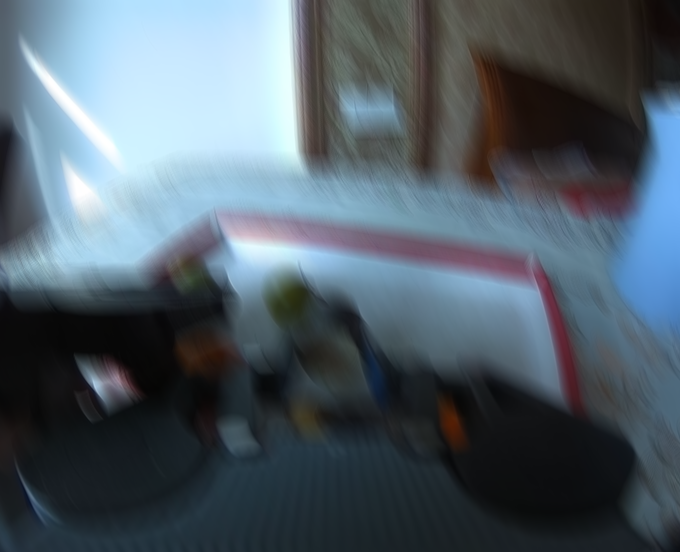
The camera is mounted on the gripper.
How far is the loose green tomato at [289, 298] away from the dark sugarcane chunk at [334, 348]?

3.8in

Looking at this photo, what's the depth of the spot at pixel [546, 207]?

17.2in

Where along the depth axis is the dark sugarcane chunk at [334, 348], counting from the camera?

5.2in

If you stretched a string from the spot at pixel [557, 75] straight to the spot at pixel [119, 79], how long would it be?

70.4in

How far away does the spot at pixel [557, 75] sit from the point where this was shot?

39.7in

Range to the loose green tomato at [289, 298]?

8.8in

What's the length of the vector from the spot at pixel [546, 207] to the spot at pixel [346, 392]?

18.6in

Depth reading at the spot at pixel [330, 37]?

27.7in

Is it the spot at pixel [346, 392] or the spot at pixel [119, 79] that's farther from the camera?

the spot at pixel [119, 79]

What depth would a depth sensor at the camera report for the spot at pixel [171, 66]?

26.5in

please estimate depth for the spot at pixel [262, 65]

28.7in

